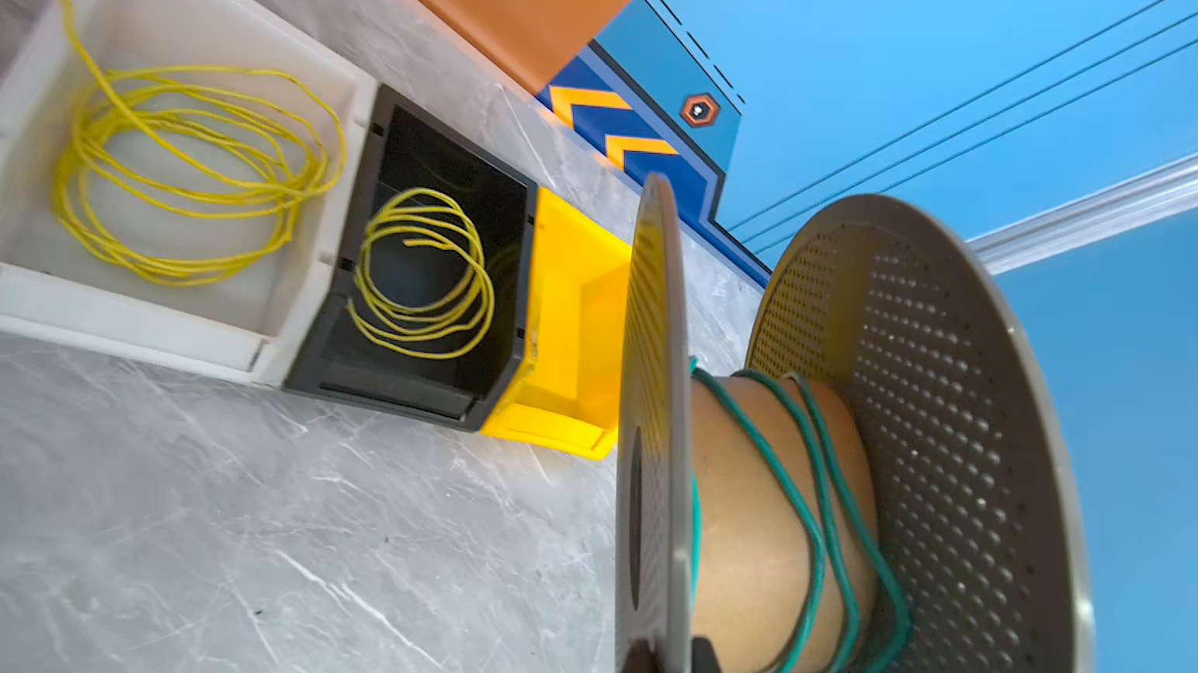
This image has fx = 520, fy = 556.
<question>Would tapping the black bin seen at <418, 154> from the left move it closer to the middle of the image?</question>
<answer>Yes</answer>
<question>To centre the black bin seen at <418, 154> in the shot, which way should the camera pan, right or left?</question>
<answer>Left</answer>
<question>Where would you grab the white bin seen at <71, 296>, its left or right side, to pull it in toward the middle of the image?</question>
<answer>Right</answer>
